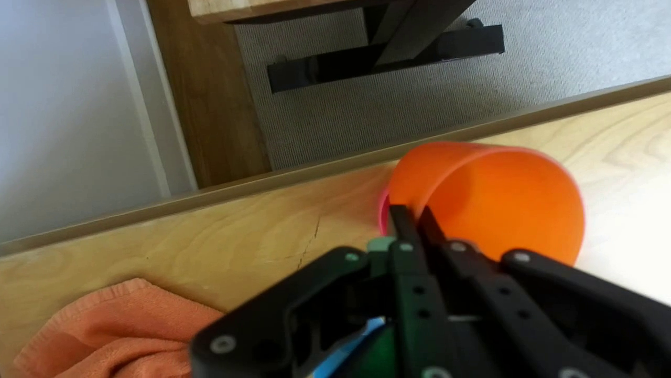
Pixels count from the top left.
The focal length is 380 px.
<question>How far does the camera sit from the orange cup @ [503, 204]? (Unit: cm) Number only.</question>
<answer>22.6</answer>
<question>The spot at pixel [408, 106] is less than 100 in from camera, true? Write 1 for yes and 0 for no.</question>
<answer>1</answer>
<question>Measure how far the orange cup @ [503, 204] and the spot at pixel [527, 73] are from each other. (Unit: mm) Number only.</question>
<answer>1062</answer>
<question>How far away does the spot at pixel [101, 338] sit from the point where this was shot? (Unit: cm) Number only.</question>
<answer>36.4</answer>
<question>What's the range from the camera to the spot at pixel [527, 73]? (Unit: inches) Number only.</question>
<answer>44.1</answer>
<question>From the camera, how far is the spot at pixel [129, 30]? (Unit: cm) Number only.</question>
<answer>97.3</answer>
